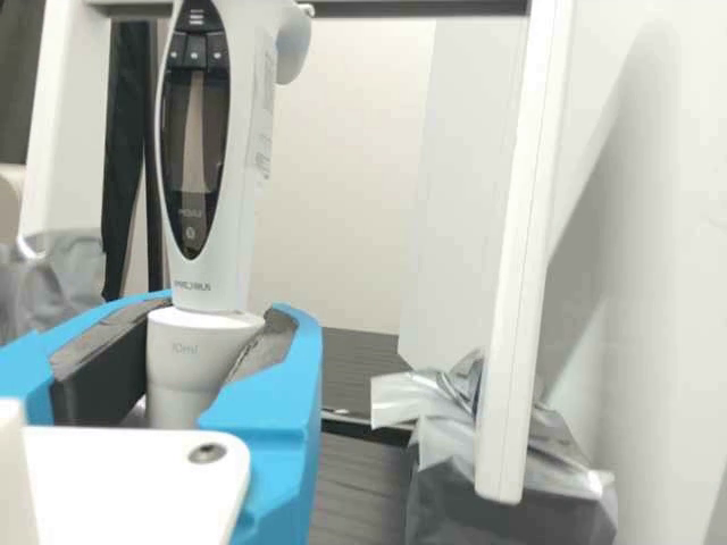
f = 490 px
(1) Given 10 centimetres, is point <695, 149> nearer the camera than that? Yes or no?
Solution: no
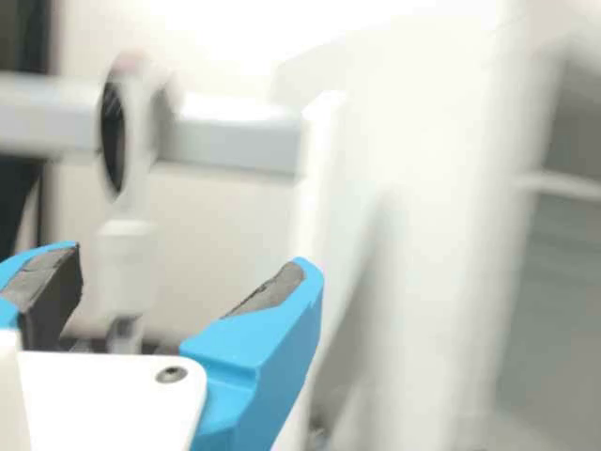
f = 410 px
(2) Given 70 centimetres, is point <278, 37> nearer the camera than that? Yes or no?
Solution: no
